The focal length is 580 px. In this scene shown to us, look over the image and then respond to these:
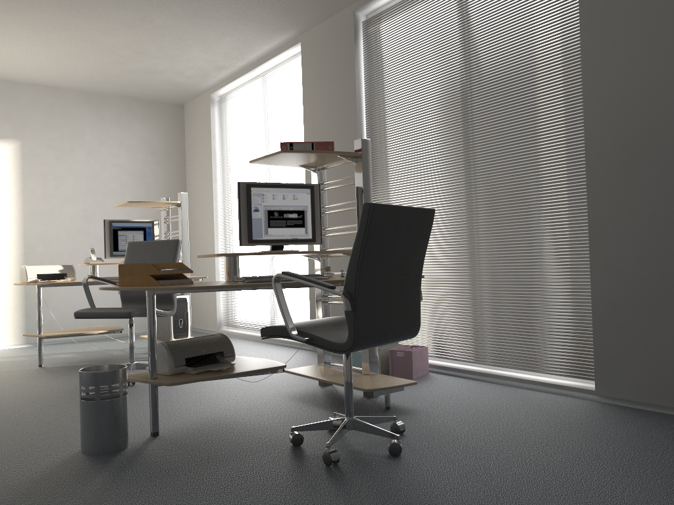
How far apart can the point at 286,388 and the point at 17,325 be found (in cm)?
419

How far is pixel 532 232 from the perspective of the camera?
12.0ft

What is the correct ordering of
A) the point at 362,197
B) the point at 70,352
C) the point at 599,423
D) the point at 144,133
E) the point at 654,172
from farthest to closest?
the point at 144,133 > the point at 70,352 > the point at 362,197 > the point at 654,172 > the point at 599,423

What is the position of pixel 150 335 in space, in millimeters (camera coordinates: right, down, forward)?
(-911, 403, 2849)

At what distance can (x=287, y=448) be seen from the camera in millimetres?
2585

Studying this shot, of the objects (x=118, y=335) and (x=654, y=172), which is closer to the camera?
(x=654, y=172)

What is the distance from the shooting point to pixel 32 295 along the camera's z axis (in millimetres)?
6605

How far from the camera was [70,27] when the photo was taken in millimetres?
5182

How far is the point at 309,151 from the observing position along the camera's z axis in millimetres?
3378

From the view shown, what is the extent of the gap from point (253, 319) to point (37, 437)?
365 cm

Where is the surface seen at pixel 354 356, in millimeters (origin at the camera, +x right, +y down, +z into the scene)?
(132, 789, 4416)

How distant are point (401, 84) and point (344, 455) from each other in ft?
10.0

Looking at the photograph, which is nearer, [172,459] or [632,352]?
[172,459]

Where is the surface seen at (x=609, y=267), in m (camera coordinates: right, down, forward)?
(1.49, 0.08, 3.19)

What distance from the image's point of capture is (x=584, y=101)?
3.29 m

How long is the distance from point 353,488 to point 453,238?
239cm

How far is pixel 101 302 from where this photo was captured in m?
7.05

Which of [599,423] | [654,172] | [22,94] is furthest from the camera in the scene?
[22,94]

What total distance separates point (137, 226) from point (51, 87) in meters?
2.41

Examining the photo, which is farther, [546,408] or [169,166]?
[169,166]

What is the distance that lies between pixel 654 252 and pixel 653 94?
81 centimetres

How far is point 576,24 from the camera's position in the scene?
3.39 meters

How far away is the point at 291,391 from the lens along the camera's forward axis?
3747 mm
